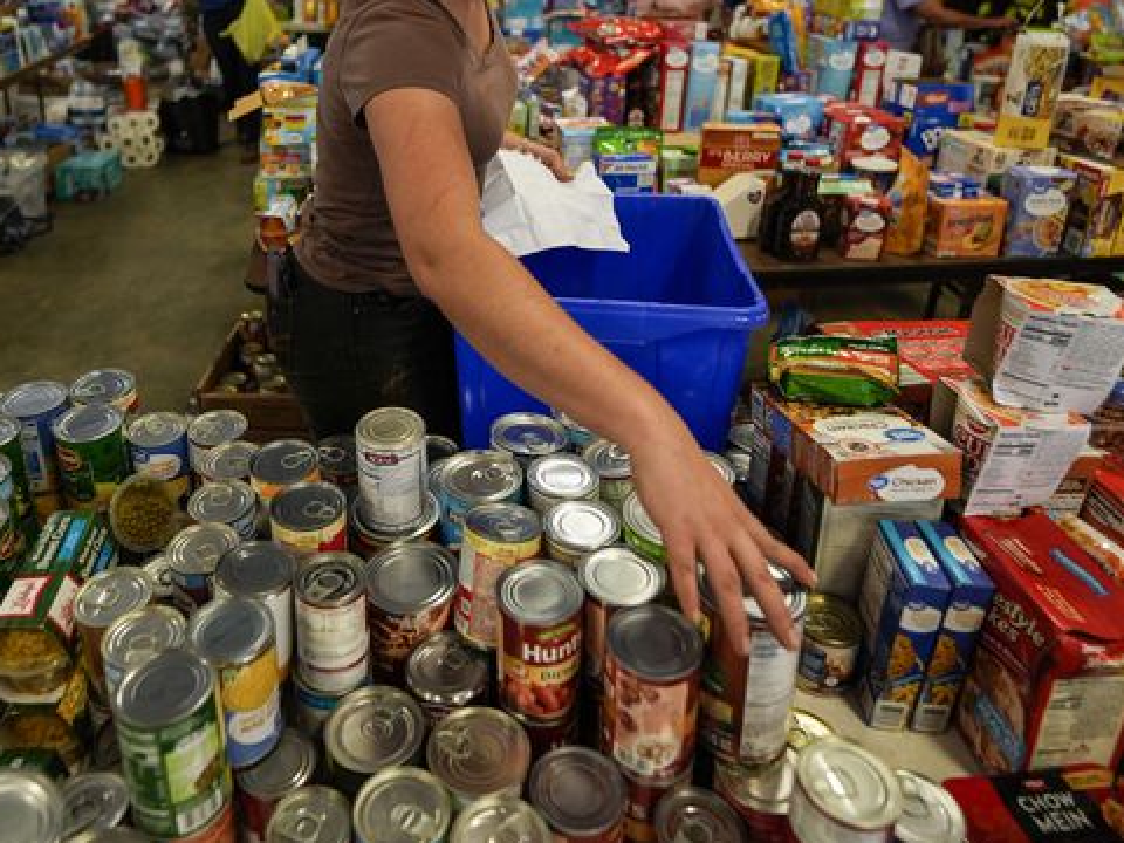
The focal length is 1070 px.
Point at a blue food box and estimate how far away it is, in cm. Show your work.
Location: (954, 626)
Edges: (937, 731), (961, 535)
Size in the image = √((961 − 937)² + (731 − 535)²) = 197 px
True size ≈ 16.9 cm
Distance = focal length × true size ÷ size in the image = 1070 × 16.9 ÷ 197 = 91.8 cm
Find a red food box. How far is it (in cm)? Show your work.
Location: (1052, 652)
Edges: (1038, 513), (1059, 766)
Size in the image = √((1059 − 1038)² + (766 − 513)²) = 254 px
True size ≈ 20.4 cm
Distance = focal length × true size ÷ size in the image = 1070 × 20.4 ÷ 254 = 85.9 cm
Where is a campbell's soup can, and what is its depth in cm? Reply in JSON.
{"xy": [581, 834], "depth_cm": 73.2}
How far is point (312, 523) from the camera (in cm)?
92.1
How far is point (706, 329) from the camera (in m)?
1.101
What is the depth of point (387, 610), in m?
0.853
